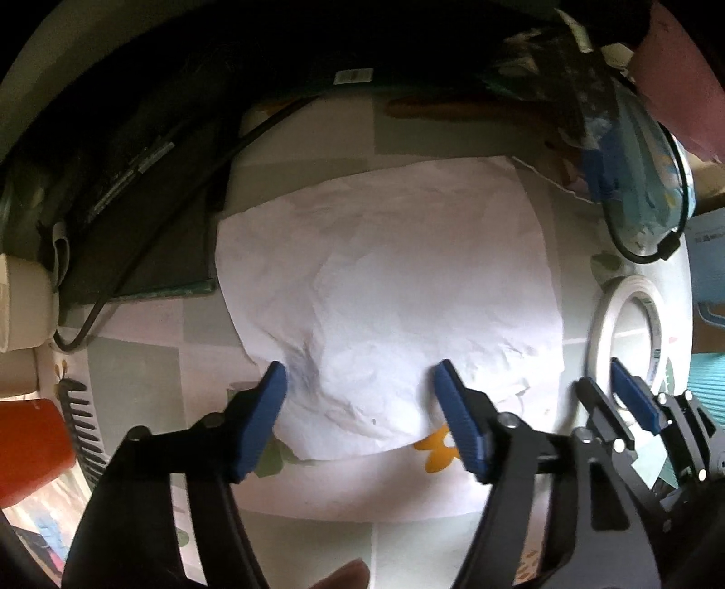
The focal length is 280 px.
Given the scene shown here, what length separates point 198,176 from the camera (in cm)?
11.7

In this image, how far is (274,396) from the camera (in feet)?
0.32

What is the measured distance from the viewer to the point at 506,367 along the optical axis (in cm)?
12.1

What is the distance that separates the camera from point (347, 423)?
120mm

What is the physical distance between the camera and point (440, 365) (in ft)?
0.37

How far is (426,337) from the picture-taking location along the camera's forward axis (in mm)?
122

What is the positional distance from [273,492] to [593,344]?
20.1cm

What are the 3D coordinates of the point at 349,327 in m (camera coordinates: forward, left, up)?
(0.122, 0.005, -0.014)

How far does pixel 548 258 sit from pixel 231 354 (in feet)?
0.56

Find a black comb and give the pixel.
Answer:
[86, 435]

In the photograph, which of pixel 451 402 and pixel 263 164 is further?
pixel 263 164

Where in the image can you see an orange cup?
(27,448)

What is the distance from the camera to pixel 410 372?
0.396ft

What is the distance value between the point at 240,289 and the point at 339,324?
0.163ft

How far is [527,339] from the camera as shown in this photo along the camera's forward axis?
12.2cm

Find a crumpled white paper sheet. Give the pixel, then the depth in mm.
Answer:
(385, 298), 123 mm

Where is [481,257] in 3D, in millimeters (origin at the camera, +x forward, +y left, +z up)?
(125, -58, 18)

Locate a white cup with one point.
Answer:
(17, 308)

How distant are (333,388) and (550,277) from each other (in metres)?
0.12

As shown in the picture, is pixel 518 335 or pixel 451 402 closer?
pixel 451 402
